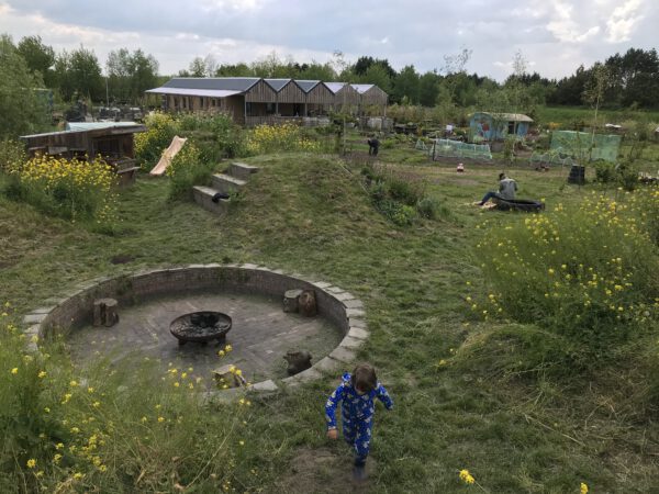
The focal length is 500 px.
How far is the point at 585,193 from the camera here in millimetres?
14484

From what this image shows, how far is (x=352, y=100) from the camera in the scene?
38812 mm

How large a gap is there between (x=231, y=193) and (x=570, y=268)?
6789 millimetres

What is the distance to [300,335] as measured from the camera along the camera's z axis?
244 inches

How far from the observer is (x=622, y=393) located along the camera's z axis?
397cm

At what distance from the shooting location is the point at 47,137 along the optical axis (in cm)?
1260

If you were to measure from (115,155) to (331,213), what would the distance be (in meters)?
8.03

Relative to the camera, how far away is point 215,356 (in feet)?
18.5

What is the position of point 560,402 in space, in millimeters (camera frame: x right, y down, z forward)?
(1871, 1257, 4086)

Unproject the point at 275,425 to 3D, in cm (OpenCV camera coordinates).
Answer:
(-42, 138, 390)

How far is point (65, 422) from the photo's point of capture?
2.85m

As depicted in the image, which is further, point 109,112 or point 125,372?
point 109,112

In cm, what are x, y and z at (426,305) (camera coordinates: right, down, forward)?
(122, 74, 636)

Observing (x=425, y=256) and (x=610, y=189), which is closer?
(x=425, y=256)

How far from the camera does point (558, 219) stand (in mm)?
5797

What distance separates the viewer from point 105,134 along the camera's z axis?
13828mm

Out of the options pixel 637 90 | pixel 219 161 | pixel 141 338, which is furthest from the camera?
pixel 637 90

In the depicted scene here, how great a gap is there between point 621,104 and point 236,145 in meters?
39.6

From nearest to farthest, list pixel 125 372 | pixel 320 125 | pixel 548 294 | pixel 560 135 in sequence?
pixel 125 372
pixel 548 294
pixel 560 135
pixel 320 125

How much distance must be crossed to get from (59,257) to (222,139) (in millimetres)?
8359

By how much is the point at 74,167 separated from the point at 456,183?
11253 mm

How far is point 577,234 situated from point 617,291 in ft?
2.85

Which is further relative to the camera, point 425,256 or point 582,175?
point 582,175
